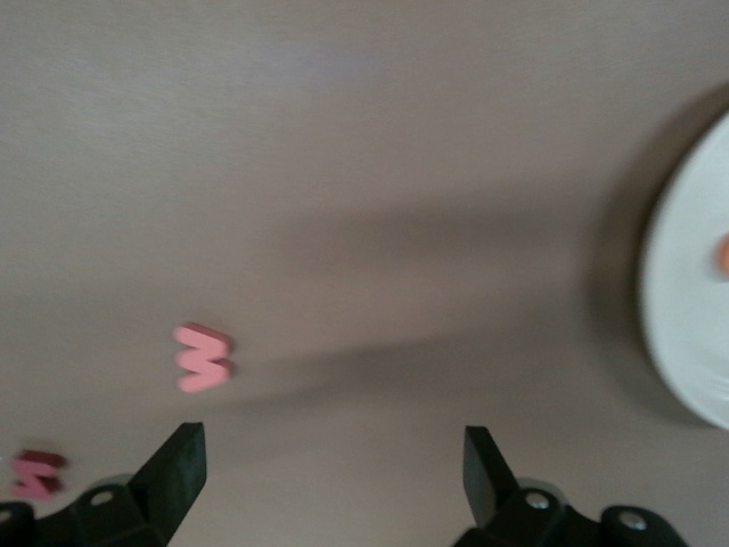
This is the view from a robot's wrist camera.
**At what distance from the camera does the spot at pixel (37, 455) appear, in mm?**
239

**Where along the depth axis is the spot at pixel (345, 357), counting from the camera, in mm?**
235

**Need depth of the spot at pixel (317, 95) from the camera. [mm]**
202

